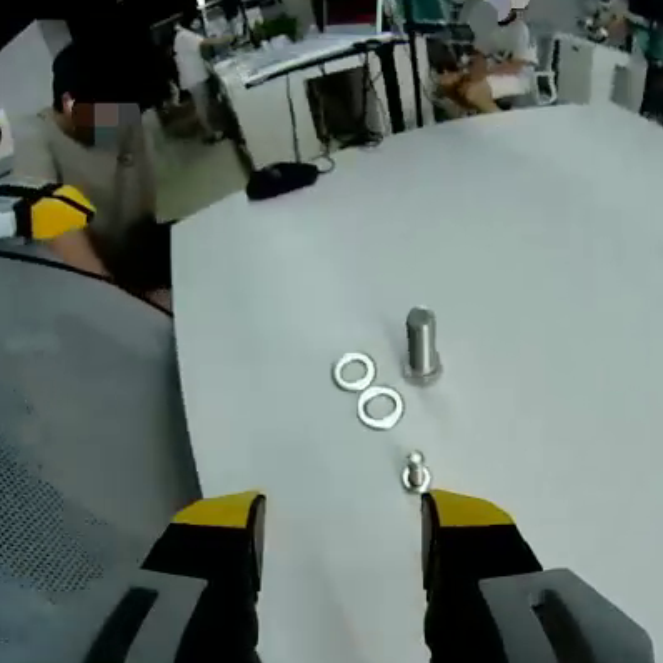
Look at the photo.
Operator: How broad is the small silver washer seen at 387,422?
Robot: 35 millimeters wide.
